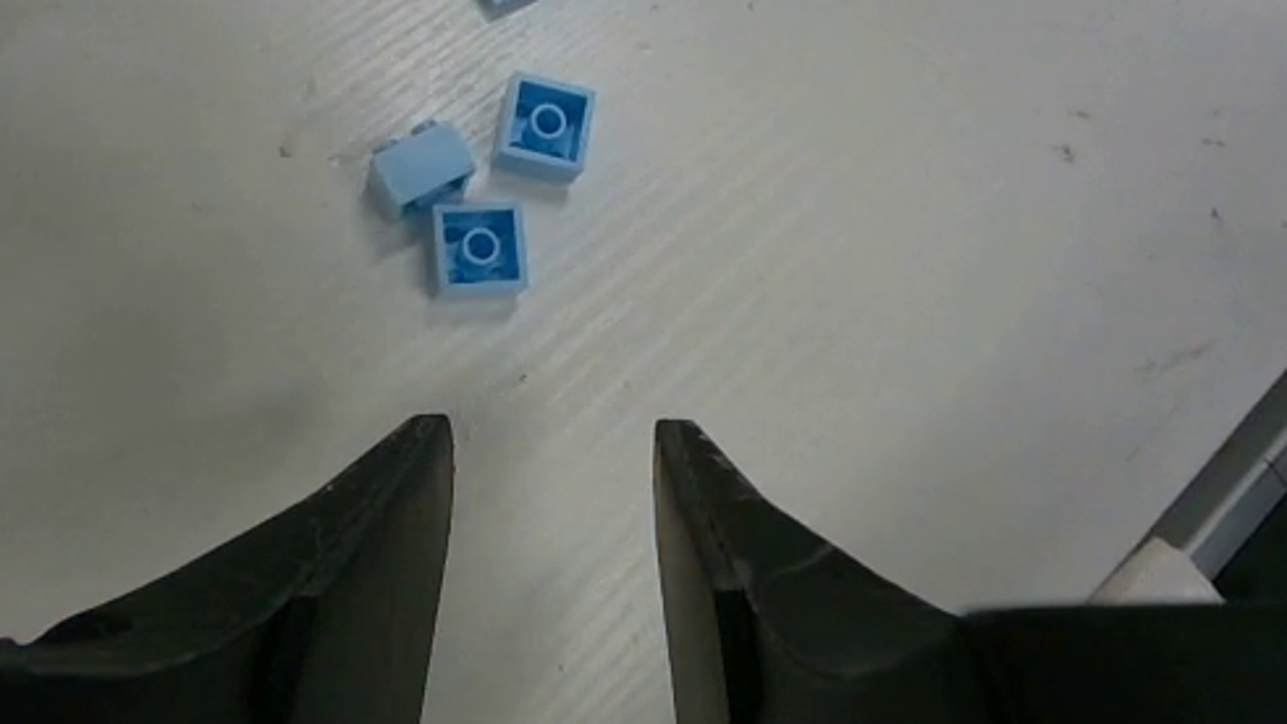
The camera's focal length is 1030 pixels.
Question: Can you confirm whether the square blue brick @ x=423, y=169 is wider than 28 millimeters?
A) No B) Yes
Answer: A

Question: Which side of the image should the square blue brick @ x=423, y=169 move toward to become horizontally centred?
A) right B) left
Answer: A

